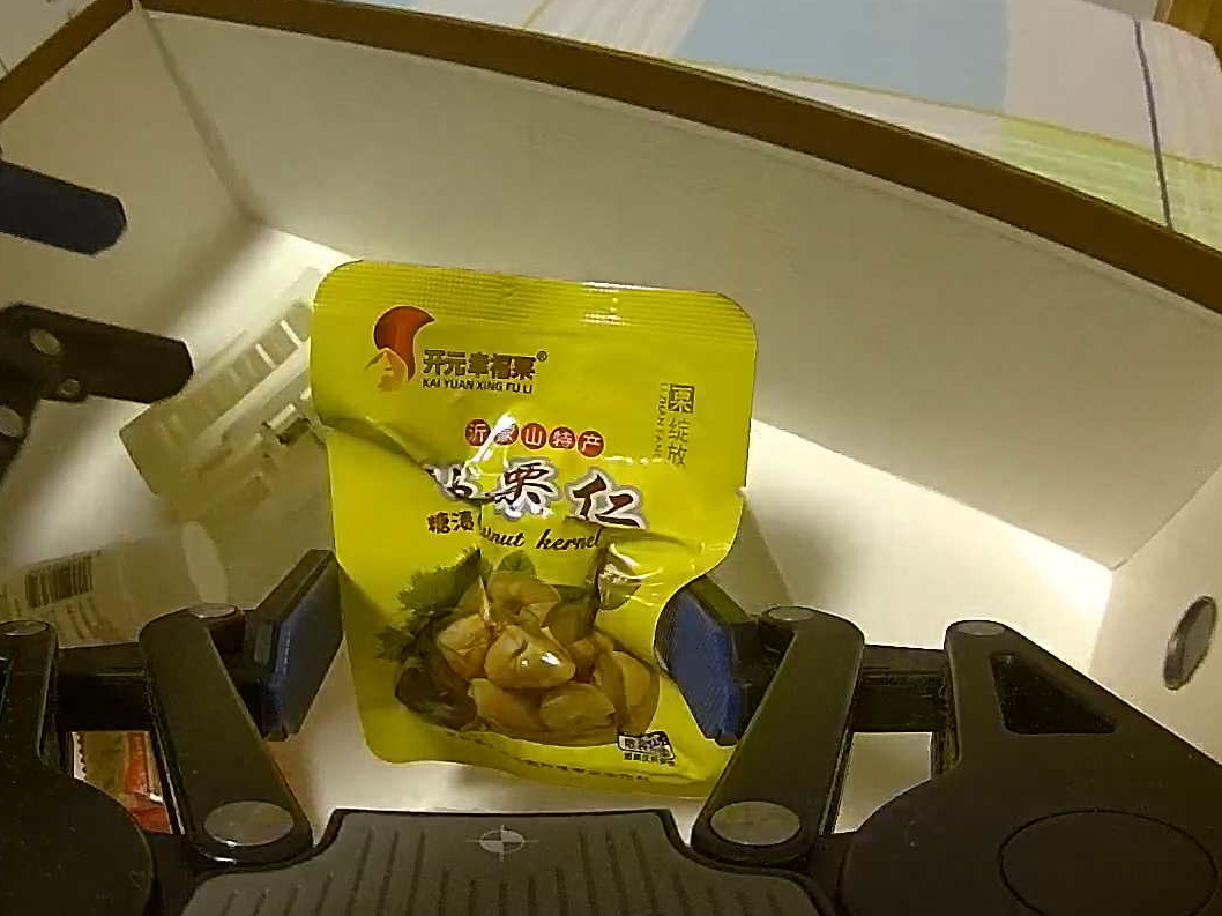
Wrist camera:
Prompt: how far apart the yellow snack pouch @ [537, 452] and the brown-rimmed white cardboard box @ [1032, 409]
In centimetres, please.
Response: Approximately 12.0 cm.

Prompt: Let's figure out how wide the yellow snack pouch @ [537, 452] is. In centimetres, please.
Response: Approximately 6.6 cm.

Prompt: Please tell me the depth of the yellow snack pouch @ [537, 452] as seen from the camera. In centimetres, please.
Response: Approximately 14.1 cm.

